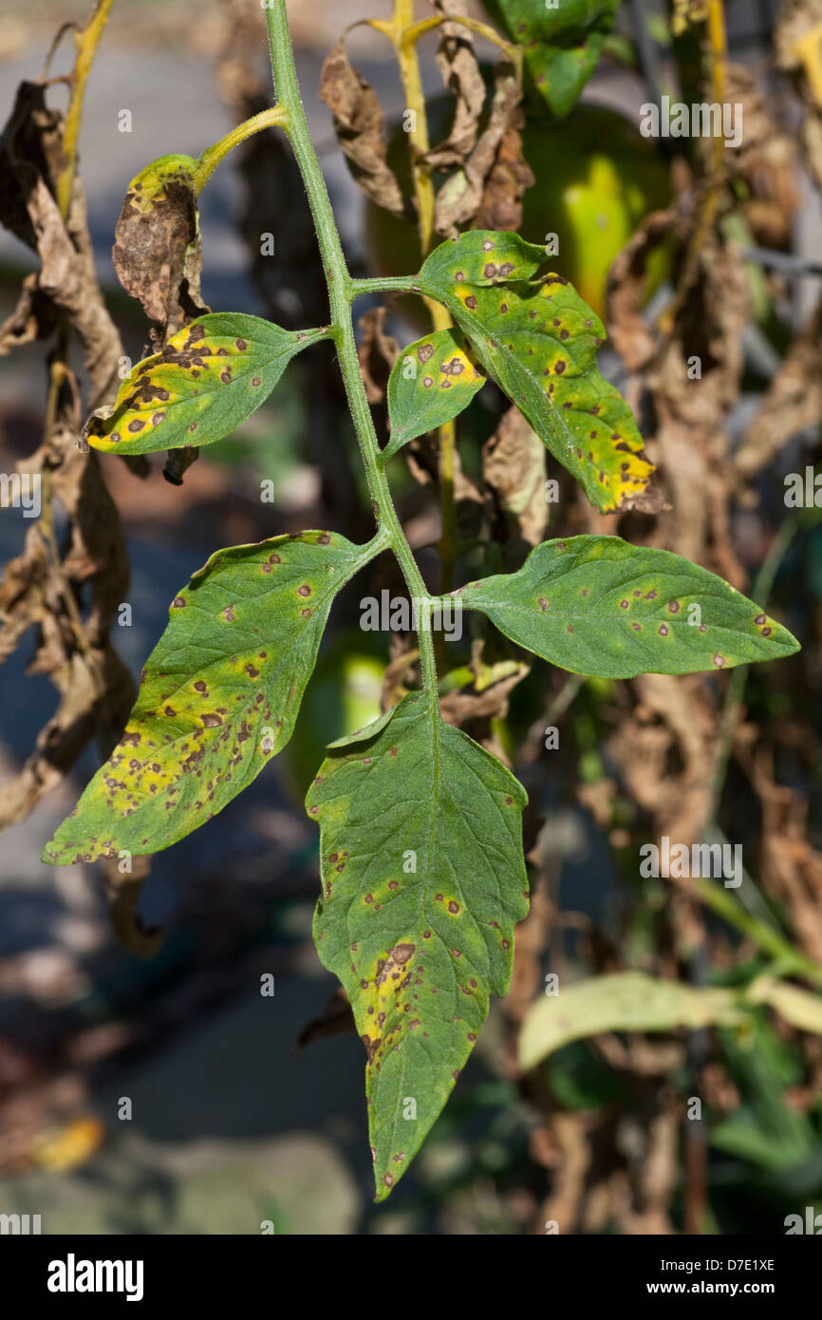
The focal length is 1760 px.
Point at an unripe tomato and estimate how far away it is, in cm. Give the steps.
Location: (560, 197)
Opposite edges: (367, 220), (668, 183)
Apparent size = √((668 − 367)² + (220 − 183)²) = 303 px
Actual size ≈ 6.5 cm
Distance = focal length × actual size / apparent size = 1760 × 6.5 / 303 = 37.8 cm
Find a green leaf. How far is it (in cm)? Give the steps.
Location: (417, 907)
Opposite edges: (382, 1197), (421, 693)
Apparent size = √((421 − 382)² + (1197 − 693)²) = 506 px
Actual size ≈ 7.6 cm
Distance = focal length × actual size / apparent size = 1760 × 7.6 / 506 = 26.4 cm
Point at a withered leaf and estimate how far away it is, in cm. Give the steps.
Location: (162, 243)
Opposite edges: (159, 159), (165, 335)
Apparent size = √((165 − 159)² + (335 − 159)²) = 176 px
Actual size ≈ 2.7 cm
Distance = focal length × actual size / apparent size = 1760 × 2.7 / 176 = 27.0 cm
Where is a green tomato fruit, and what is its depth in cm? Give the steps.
Location: (332, 707)
Opposite edges: (289, 791), (362, 635)
Apparent size = √((362 − 289)² + (791 − 635)²) = 172 px
Actual size ≈ 4.4 cm
Distance = focal length × actual size / apparent size = 1760 × 4.4 / 172 = 45.0 cm
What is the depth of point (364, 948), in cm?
26.6
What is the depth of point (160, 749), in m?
0.266
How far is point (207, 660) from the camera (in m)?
0.263
